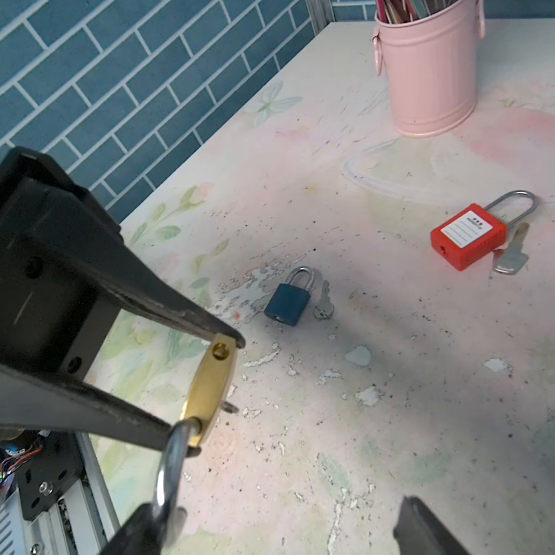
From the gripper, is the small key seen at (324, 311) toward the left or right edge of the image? right
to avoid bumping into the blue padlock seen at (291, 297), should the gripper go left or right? left
